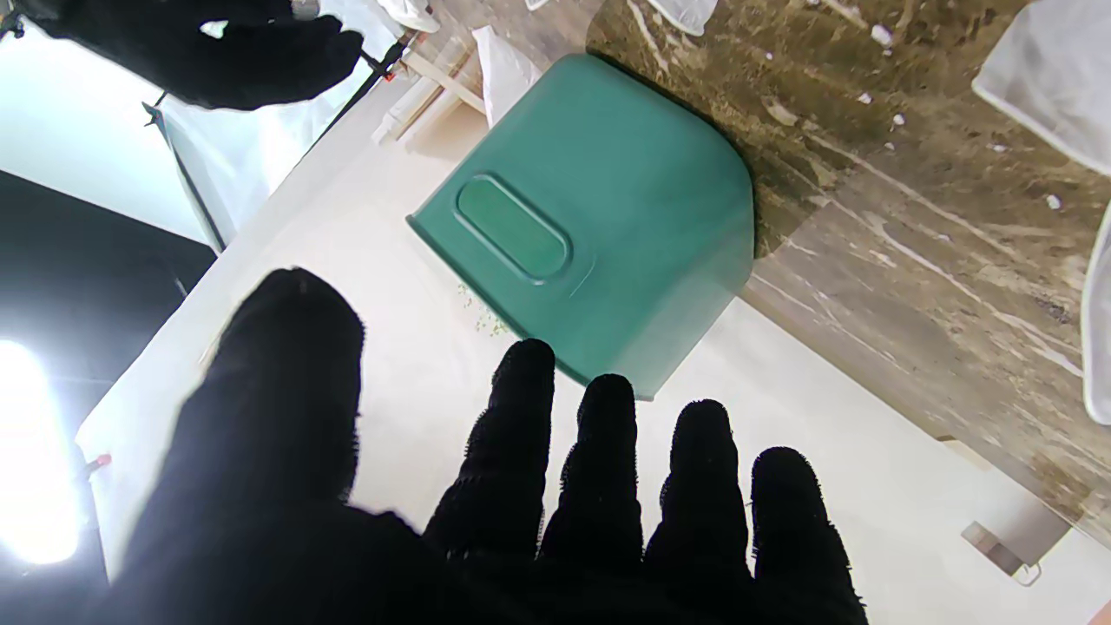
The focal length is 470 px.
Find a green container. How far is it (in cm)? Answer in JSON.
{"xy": [599, 226], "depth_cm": 24.1}
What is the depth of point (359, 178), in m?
1.000
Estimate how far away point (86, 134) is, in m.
1.994
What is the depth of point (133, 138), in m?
2.042
